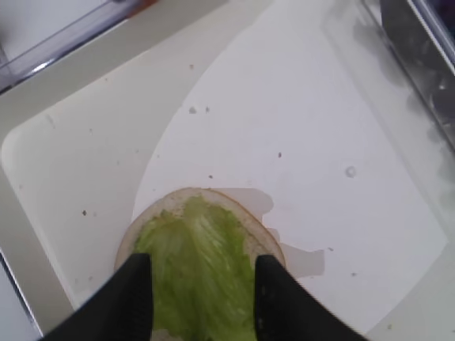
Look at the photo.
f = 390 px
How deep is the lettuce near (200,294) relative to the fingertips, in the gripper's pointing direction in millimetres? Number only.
45
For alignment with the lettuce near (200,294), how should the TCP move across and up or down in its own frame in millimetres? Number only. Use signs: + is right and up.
(-1, -50)
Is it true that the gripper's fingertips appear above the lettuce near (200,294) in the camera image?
yes
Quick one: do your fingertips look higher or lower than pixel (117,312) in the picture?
higher
